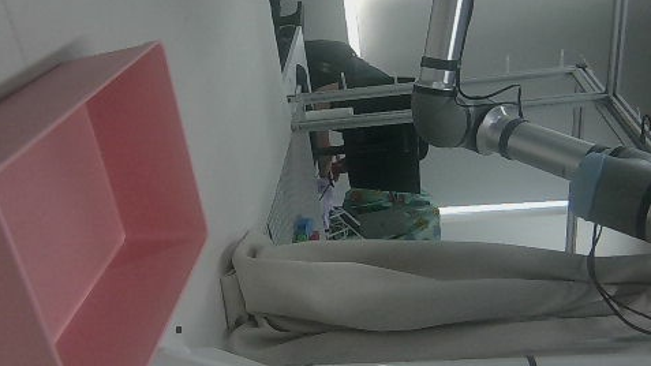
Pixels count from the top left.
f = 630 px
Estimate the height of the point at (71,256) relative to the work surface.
0.0 centimetres.
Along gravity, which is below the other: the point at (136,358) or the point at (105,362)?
The point at (105,362).
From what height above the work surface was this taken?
33.7 centimetres.
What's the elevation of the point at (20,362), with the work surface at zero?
7.2 centimetres.
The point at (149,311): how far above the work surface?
7.9 centimetres.
